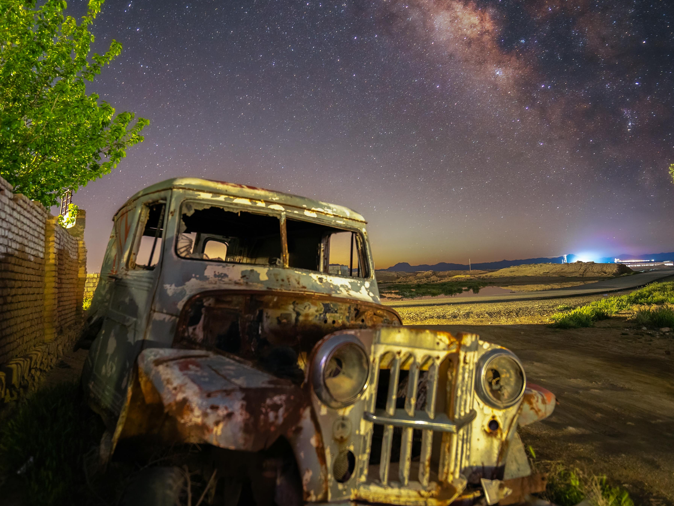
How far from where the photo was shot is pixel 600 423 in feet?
18.9

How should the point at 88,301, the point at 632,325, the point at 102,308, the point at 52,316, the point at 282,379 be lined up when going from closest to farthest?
the point at 282,379 < the point at 102,308 < the point at 52,316 < the point at 632,325 < the point at 88,301

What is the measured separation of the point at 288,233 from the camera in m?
4.95

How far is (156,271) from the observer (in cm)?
360

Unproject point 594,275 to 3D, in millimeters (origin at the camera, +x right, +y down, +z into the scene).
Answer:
(41232, 3401, 79590)

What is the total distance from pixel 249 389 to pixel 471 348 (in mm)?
1180

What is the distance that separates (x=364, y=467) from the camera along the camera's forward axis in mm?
2370

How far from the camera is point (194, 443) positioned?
7.60ft

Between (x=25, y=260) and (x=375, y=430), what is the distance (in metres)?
5.92

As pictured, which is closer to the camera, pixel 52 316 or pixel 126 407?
pixel 126 407

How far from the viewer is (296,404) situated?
86.2 inches

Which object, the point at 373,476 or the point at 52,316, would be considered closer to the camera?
the point at 373,476

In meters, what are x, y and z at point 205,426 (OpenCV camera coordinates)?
(-0.56, 0.72, 2.05)

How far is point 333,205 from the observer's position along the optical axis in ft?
15.0

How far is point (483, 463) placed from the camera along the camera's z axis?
261 cm

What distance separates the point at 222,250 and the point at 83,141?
8021 mm

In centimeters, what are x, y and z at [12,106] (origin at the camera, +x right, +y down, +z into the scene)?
(-646, -292, 903)

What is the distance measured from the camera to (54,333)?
30.0 ft

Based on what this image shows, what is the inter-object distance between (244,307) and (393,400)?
4.50ft

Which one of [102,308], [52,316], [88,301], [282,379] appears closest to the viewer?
[282,379]

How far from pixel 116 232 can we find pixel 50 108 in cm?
569

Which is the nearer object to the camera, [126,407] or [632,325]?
[126,407]

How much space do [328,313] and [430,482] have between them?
1.41 meters
